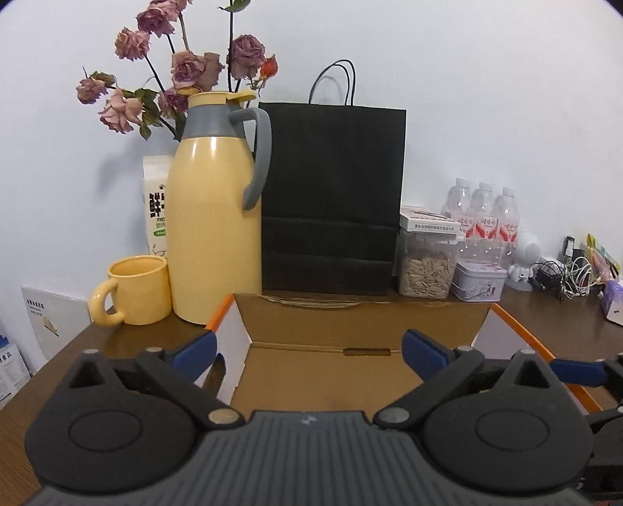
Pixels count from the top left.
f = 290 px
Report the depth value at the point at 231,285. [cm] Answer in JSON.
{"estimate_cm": 37.1}
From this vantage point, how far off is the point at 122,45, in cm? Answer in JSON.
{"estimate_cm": 30.9}
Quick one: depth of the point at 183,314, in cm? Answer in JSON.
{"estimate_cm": 37.5}
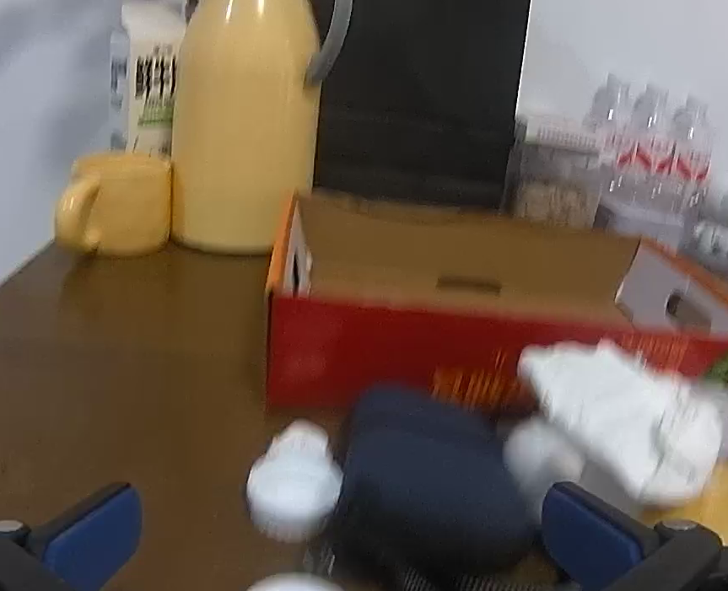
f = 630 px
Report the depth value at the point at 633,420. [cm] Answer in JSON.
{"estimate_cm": 23.6}
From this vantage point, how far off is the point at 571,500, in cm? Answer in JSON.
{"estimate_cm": 12.3}
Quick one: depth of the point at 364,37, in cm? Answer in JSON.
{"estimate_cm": 65.5}
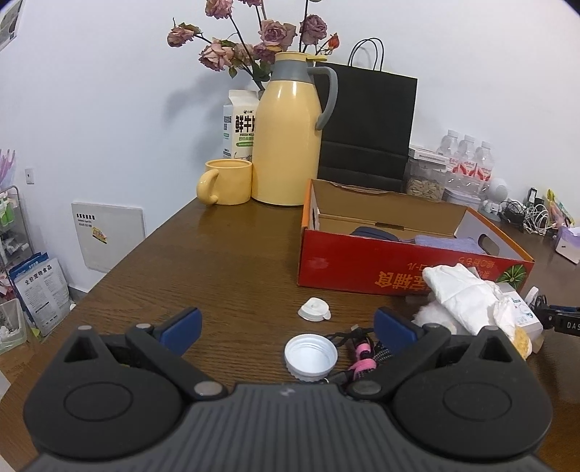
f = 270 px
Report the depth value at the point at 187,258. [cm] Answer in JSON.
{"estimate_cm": 33.6}
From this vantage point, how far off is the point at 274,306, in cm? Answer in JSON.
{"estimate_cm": 27.0}
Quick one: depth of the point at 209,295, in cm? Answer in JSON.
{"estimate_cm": 27.6}
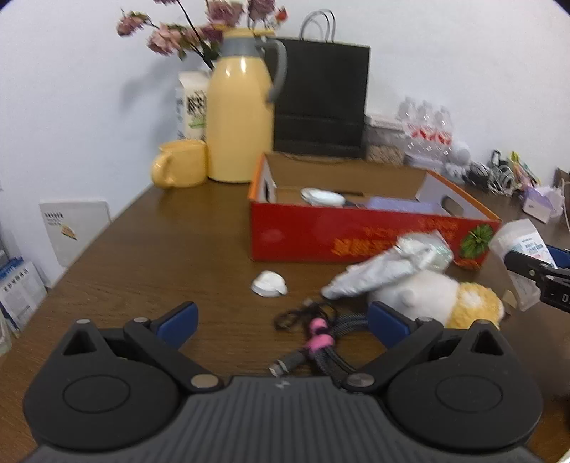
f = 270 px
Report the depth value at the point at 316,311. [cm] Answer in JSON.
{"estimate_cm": 21.5}
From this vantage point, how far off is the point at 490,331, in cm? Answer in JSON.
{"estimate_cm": 7.2}
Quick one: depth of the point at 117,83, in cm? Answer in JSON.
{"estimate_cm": 60.1}
